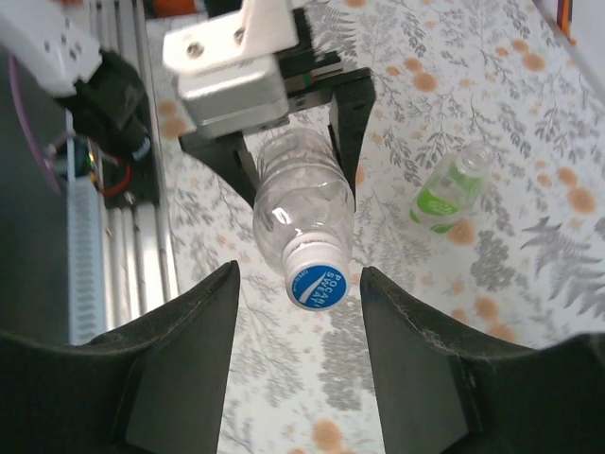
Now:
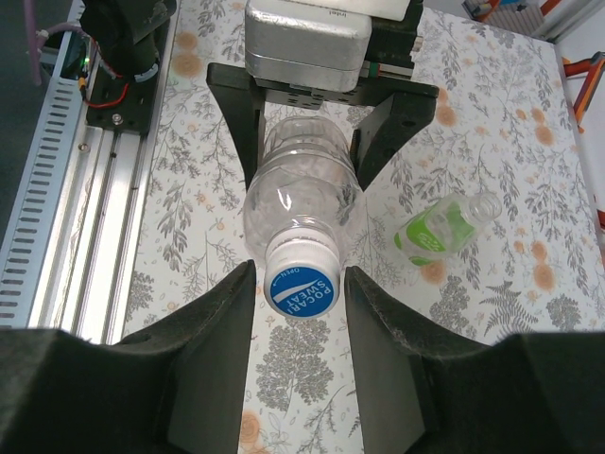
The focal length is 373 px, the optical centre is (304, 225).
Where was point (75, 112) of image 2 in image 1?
[94, 204]
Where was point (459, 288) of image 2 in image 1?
[494, 240]
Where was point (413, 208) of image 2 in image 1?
[421, 180]
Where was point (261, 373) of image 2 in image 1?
[324, 380]
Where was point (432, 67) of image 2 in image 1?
[397, 42]
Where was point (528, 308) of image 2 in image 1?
[576, 237]
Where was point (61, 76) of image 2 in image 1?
[76, 177]
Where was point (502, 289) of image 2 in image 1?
[540, 227]
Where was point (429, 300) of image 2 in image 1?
[467, 262]
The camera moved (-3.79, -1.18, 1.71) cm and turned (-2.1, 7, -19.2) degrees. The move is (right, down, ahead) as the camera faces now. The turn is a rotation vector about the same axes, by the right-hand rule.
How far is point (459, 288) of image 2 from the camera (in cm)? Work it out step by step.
In image 1: (494, 240)
Lens distortion: small
Without the rotation = (494, 240) rotated by (2.1, -7, 19.2) degrees = (428, 277)
Disparity in x = 428 - 459 = -31 px
Pixels from centre = 428 - 304 = 124 px
Depth = (focal length * move right - pixels from centre * move ahead) / disparity = (373 * (-3.79) - 124 * 1.71) / (-31) = (-1413.67 - 212.04) / (-31) = -1625.71 / (-31) = 52.4 cm
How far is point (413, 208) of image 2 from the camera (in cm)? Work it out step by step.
In image 1: (421, 180)
Lens distortion: small
Without the rotation = (421, 180) rotated by (2.1, -7, 19.2) degrees = (384, 200)
Disparity in x = 384 - 413 = -29 px
Pixels from centre = 384 - 304 = 80 px
Depth = (focal length * move right - pixels from centre * move ahead) / disparity = (373 * (-3.79) - 80 * 1.71) / (-29) = (-1413.67 - 136.8) / (-29) = -1550.47 / (-29) = 53.5 cm
